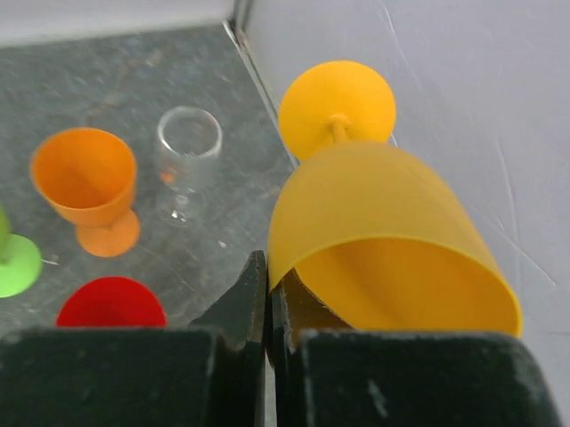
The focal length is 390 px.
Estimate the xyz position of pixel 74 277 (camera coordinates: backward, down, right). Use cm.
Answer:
(-44.8, 7.7, -25.0)

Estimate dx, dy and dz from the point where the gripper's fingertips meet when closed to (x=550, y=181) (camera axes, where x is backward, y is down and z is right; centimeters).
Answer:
(-15.8, -4.3, 21.5)

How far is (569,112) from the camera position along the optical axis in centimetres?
28.2

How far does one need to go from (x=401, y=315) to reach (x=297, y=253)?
2.73 inches

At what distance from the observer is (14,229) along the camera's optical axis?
0.448m

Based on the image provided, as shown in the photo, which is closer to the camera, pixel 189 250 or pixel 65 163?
pixel 65 163

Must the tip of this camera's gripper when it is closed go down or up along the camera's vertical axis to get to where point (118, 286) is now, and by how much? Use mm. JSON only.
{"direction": "down", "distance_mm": 43}

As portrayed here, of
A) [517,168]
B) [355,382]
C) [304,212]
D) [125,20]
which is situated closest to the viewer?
[355,382]

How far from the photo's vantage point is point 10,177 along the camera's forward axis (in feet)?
1.533

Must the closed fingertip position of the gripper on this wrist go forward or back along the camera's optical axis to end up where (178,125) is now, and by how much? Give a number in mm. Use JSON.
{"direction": "forward", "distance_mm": 221}

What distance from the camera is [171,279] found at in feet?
1.575

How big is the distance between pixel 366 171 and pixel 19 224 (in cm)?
47.5

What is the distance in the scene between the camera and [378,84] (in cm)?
23.0

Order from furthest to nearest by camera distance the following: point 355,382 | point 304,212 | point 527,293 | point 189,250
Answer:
point 189,250 → point 527,293 → point 304,212 → point 355,382

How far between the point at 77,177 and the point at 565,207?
0.432m

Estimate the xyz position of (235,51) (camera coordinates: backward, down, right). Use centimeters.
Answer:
(-64.6, -27.4, -8.3)

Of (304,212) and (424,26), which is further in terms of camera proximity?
(424,26)

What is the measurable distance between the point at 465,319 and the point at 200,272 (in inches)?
15.78

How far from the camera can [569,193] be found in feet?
0.976

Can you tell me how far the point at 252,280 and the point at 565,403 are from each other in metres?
0.386

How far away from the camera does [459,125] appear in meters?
0.367

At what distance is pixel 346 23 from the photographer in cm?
46.5

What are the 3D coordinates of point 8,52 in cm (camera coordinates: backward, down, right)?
(-52.8, -22.8, -39.0)

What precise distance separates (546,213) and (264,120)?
41.0cm

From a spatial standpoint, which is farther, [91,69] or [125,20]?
[125,20]

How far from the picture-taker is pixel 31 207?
1.516 ft

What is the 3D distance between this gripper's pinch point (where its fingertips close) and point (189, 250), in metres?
0.372
